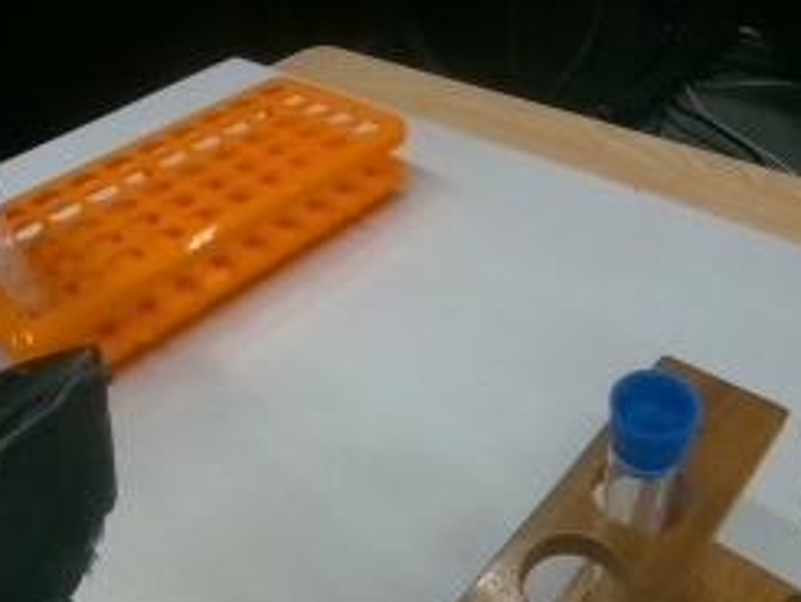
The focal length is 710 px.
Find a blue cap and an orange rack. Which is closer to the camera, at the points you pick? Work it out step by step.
Blue cap: pixel (652, 400), depth ≈ 14.2 cm
Orange rack: pixel (184, 211), depth ≈ 36.1 cm
Depths: 14.2 < 36.1
Answer: blue cap
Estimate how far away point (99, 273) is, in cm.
33.1
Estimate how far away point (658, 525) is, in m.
0.159
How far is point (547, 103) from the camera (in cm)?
162.8
